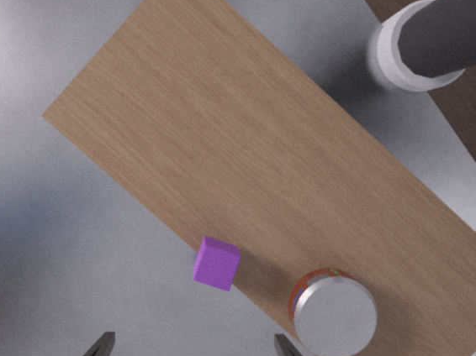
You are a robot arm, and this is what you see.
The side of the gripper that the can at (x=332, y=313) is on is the right.
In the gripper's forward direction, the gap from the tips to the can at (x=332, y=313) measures 0.194 meters.
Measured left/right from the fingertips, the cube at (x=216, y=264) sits 0.018 meters right.
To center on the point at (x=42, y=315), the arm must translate left.
